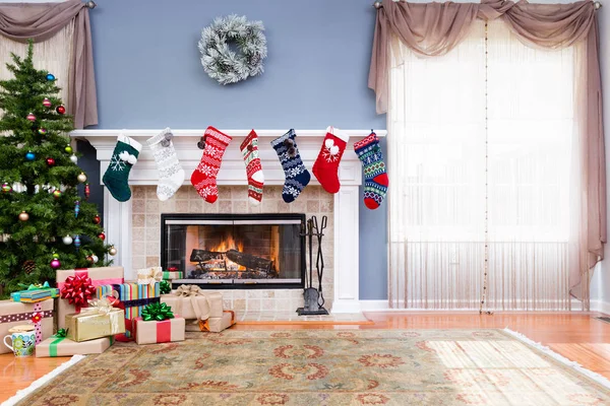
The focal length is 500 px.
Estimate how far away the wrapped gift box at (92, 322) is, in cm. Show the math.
Edge pixels: (67, 329), (124, 319)
True size: about 31.3 cm
Size in pixels = sqrt((124 - 67)^2 + (329 - 319)^2) = 58 px
Depth = focal length * true size / size in pixels = 500 * 31.3 / 58 = 269.8 cm
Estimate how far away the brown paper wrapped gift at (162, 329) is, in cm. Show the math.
Edge pixels: (134, 330), (185, 330)
True size: about 29.1 cm
Size in pixels = 185 - 134 = 51 px
Depth = focal length * true size / size in pixels = 500 * 29.1 / 51 = 285.3 cm
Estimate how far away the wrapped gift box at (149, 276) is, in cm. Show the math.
Edge pixels: (136, 276), (162, 275)
True size: about 16.7 cm
Size in pixels = sqrt((162 - 136)^2 + (276 - 275)^2) = 26 px
Depth = focal length * true size / size in pixels = 500 * 16.7 / 26 = 321.2 cm
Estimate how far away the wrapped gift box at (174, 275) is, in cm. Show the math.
Edge pixels: (162, 275), (183, 275)
True size: about 15.1 cm
Size in pixels = 183 - 162 = 21 px
Depth = focal length * true size / size in pixels = 500 * 15.1 / 21 = 359.5 cm
